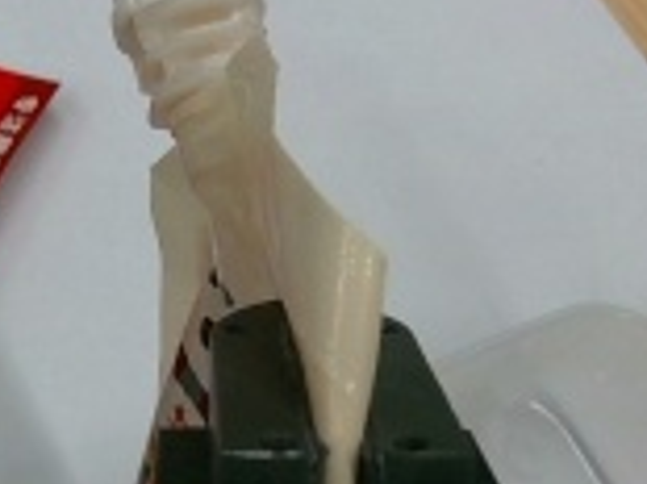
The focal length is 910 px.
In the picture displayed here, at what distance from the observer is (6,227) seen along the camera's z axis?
0.27 metres

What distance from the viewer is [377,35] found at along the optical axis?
0.35m

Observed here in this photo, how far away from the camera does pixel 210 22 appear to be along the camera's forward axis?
0.10 metres

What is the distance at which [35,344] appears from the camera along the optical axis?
25.8 centimetres

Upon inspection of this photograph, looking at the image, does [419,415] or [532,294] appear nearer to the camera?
[419,415]

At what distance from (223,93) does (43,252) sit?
0.19 metres

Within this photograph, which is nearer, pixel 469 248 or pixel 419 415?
pixel 419 415

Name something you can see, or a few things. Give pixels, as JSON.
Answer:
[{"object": "cream spouted pouch", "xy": [260, 214]}]

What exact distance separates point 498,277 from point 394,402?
0.754 ft

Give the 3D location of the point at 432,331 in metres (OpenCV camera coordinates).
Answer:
(0.034, 0.029, 0.295)

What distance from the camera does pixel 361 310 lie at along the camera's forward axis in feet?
0.30

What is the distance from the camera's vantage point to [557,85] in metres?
0.36

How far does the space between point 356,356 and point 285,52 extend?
0.26 meters

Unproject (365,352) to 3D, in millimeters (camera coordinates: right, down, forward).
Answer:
(4, 11, 89)

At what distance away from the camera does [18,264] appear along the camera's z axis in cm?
26.8

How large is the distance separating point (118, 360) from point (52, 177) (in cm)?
6.6

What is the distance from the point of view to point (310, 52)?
1.111 feet

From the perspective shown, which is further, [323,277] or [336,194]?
[336,194]
